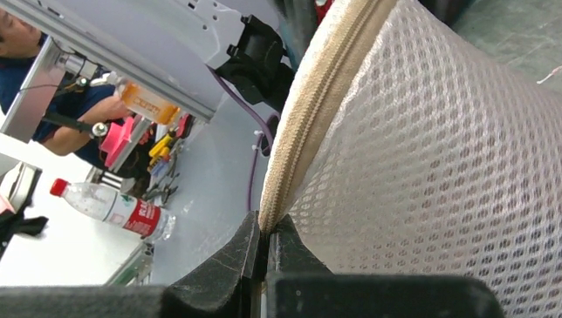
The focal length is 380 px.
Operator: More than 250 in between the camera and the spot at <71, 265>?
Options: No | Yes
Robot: No
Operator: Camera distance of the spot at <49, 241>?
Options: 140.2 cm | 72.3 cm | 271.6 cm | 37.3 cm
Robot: 271.6 cm
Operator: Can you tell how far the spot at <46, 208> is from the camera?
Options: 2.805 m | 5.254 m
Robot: 2.805 m
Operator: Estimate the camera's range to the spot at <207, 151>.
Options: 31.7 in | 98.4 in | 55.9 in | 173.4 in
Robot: 31.7 in
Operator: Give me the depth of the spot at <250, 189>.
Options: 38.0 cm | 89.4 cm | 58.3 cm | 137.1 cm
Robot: 58.3 cm
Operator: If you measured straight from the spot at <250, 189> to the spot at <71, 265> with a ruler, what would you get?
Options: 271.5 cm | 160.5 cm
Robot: 271.5 cm
